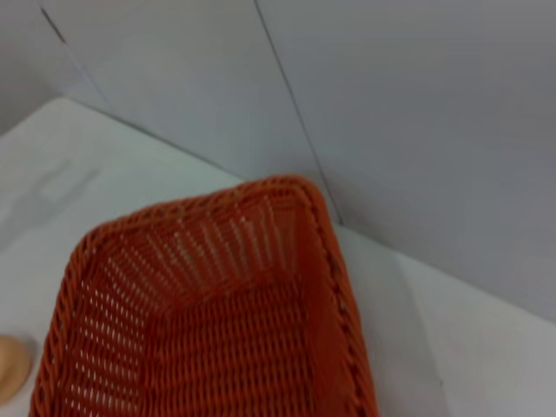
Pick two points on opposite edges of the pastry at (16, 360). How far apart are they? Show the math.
Real span ≈ 5.3 cm
Edge pixels: (16, 337), (16, 393)
Span in pixels = 393 - 337 = 56 px
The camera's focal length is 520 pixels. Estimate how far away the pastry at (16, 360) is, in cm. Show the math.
Depth = focal length × real span / span in pixels = 520 × 5.3 / 56 = 49.2 cm
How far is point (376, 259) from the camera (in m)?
0.435
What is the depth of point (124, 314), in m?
0.431
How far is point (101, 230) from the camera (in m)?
0.411
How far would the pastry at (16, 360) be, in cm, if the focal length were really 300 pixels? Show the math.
Depth = focal length × real span / span in pixels = 300 × 5.3 / 56 = 28.4 cm
